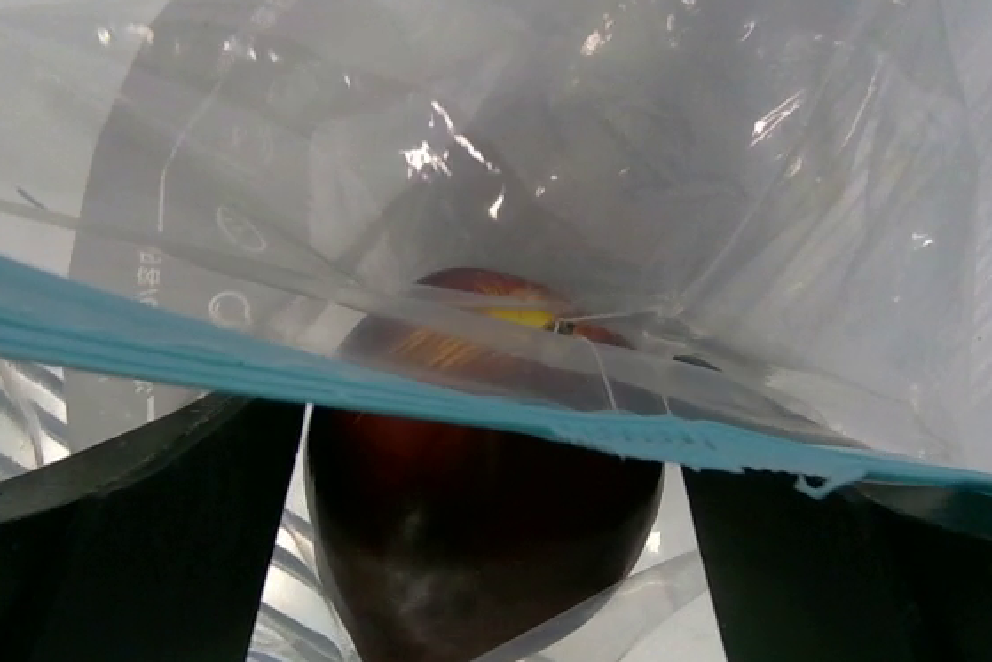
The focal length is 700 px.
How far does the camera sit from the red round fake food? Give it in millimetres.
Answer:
Roughly 112 mm.
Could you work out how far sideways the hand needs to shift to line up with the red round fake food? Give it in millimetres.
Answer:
3 mm left.
